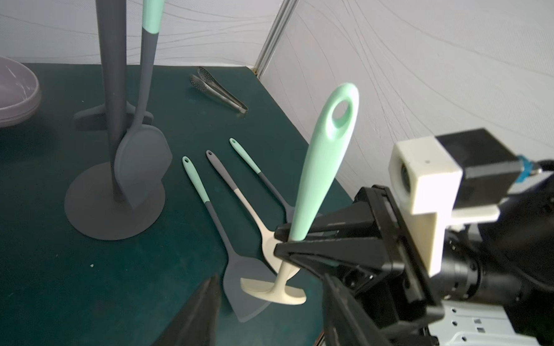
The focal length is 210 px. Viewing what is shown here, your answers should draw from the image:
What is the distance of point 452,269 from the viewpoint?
169mm

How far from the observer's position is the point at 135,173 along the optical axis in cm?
25.9

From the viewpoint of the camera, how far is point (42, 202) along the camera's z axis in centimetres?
29.9

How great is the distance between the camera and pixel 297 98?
757mm

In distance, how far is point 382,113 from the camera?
0.588 m

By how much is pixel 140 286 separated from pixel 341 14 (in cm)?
74.2

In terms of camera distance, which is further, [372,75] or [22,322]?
[372,75]

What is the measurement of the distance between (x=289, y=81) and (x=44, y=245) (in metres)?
0.725

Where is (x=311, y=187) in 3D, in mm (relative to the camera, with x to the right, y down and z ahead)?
(20, 8, 125)

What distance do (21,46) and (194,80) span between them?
0.315 m

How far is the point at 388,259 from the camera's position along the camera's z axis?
15.0 cm

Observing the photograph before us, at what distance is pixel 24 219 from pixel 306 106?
704mm

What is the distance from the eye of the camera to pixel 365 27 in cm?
55.9

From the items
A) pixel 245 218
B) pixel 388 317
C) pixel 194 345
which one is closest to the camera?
pixel 194 345

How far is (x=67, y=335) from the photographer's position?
0.817 ft

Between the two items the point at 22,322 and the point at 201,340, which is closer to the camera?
the point at 201,340

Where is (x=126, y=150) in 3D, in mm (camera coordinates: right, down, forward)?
(-174, -24, 238)

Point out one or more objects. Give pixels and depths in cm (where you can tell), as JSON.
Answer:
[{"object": "cream-headed turner", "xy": [322, 165]}, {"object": "green mat", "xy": [56, 282], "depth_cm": 26.6}]
